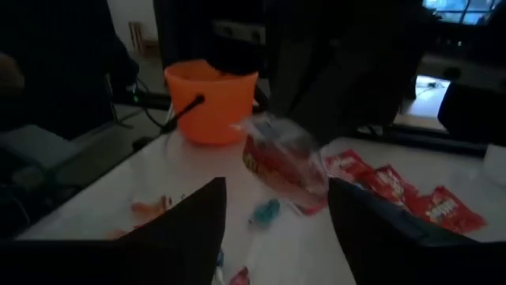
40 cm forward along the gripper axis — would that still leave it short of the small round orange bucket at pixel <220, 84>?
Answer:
no
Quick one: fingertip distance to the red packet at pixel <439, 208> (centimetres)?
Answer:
approx 33.9 cm
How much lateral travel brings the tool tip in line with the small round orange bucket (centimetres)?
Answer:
Probably 7.0 cm to the left.
